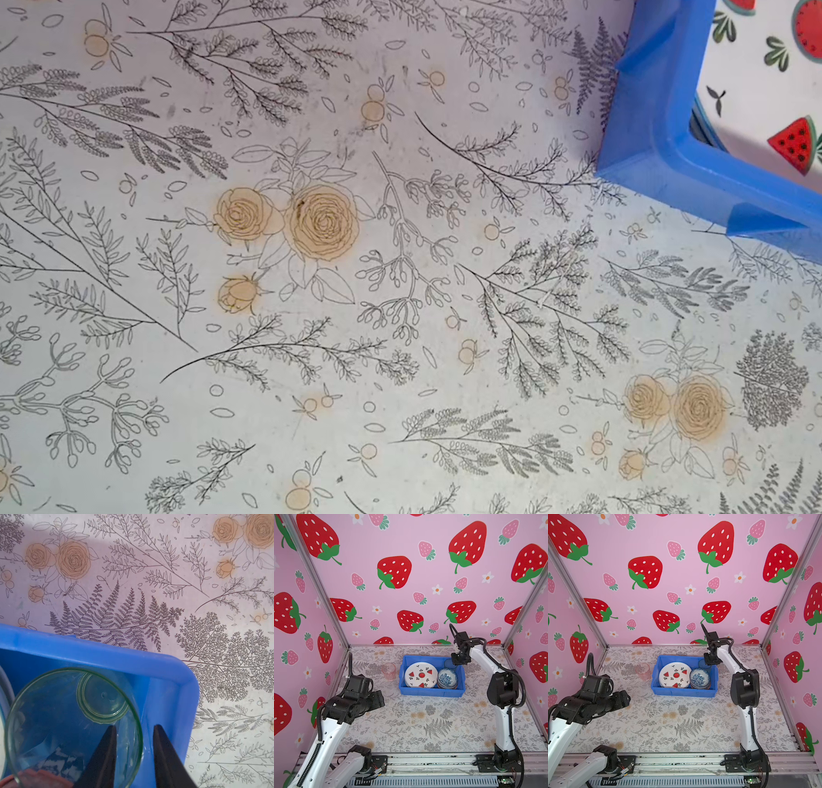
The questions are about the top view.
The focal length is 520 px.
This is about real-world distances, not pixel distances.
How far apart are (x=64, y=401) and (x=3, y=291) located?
0.057 metres

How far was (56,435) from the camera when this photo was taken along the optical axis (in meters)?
0.278

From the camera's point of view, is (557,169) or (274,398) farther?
(557,169)

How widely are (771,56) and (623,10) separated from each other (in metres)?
0.095

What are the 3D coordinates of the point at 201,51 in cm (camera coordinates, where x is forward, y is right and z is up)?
(29.3, -10.9, 10.2)

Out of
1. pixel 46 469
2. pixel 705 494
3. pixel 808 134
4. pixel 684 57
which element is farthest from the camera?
pixel 705 494

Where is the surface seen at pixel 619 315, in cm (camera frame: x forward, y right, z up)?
(31.6, 13.3, -3.5)

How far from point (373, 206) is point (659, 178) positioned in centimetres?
15.9

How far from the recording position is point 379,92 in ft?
0.996

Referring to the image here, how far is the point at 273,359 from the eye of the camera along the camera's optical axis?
291mm

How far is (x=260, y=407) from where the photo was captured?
289 millimetres

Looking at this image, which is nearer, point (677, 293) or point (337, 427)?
point (337, 427)

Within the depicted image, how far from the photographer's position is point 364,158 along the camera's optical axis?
30.1cm

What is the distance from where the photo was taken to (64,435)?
0.912 ft

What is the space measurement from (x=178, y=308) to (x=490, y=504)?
201 millimetres

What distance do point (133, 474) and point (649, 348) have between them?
0.297 m

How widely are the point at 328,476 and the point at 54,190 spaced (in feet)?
0.637

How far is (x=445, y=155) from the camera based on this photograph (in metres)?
0.307

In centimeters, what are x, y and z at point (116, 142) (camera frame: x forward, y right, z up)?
(28.6, -14.7, 5.5)

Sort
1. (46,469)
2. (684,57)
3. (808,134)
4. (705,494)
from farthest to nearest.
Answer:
1. (705,494)
2. (808,134)
3. (46,469)
4. (684,57)

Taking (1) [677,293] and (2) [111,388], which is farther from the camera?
(1) [677,293]

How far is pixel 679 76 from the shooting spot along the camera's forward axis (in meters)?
0.220

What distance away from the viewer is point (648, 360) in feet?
1.042
